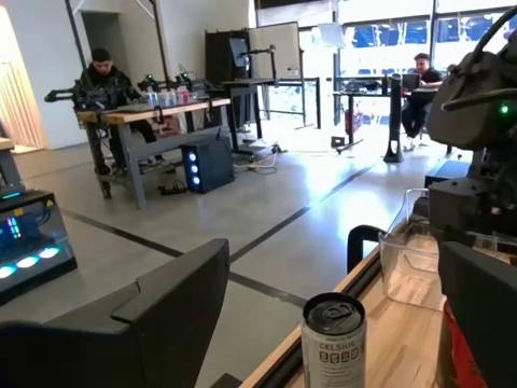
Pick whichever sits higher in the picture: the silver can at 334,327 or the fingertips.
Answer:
In the picture, the fingertips appear higher than the silver can at 334,327.
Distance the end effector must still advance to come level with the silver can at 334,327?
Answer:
Roughly 5.3 in ahead of the tips.
